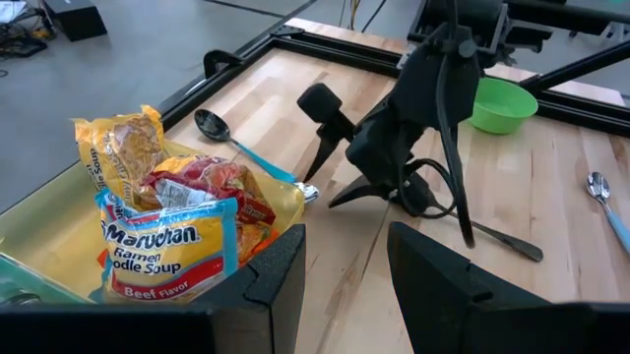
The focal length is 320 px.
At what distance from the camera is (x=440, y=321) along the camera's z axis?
70 millimetres

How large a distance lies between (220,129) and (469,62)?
1.185 feet

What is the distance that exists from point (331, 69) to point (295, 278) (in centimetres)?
63.9

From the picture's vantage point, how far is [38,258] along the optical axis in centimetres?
33.4

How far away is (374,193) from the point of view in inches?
14.41

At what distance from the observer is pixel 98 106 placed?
6.743ft

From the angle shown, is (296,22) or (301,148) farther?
(296,22)

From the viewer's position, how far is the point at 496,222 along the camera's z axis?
0.411 metres

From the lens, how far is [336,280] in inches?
13.54

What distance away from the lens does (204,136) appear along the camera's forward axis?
1.629ft

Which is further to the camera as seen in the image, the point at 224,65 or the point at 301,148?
the point at 224,65

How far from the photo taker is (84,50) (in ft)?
8.348

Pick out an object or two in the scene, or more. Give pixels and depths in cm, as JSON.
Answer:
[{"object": "ramen pack", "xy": [157, 258], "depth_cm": 24.3}]

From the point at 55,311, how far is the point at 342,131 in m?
0.328

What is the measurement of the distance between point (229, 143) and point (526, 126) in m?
0.513

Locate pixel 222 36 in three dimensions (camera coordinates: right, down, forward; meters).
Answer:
(-0.851, -1.284, 2.847)

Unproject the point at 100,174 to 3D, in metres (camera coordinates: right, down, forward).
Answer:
(-0.238, -0.006, 0.347)

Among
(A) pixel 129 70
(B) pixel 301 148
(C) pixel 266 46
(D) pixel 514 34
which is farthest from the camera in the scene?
(A) pixel 129 70
